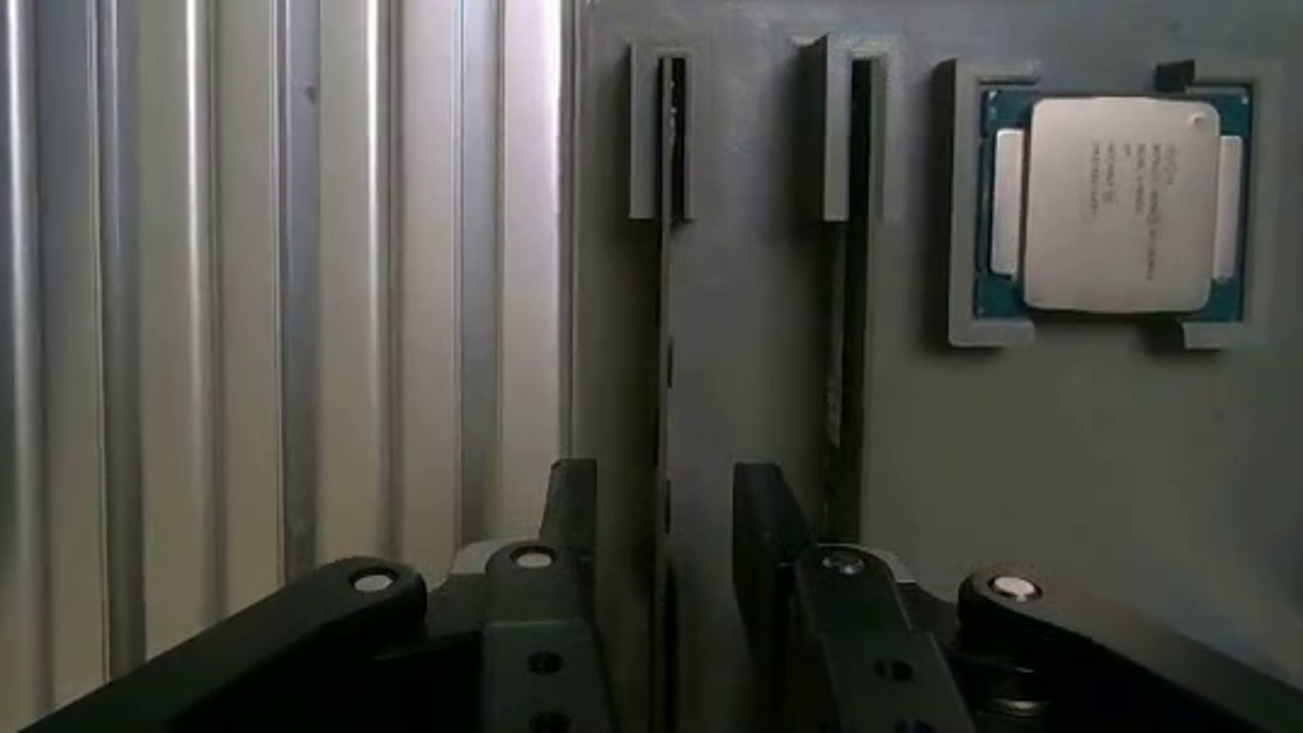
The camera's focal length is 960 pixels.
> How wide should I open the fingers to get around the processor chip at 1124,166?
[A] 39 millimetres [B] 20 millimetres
A
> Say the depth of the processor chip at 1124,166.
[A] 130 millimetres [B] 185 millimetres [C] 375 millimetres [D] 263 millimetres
B
